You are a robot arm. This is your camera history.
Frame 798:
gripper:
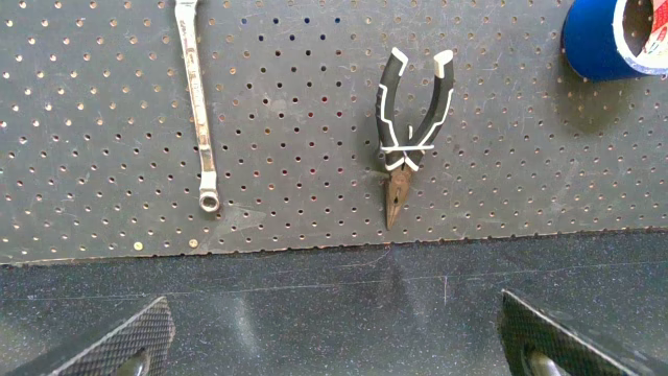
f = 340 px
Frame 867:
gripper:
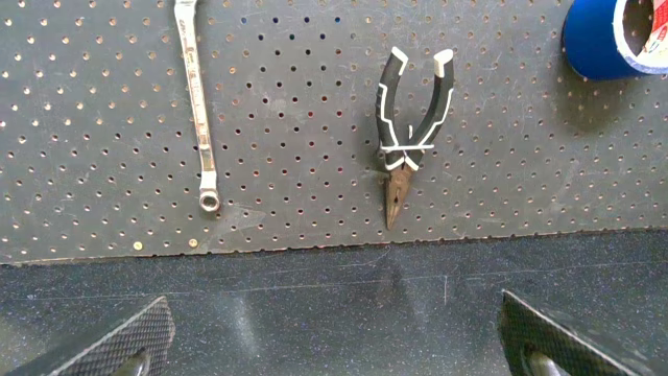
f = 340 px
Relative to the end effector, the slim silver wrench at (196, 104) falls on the left.
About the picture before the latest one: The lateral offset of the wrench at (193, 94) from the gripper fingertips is 12.5 cm left.
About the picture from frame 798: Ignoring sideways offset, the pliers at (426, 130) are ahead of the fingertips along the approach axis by 19.9 cm.
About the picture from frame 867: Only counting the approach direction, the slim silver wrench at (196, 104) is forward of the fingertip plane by 20.6 cm.
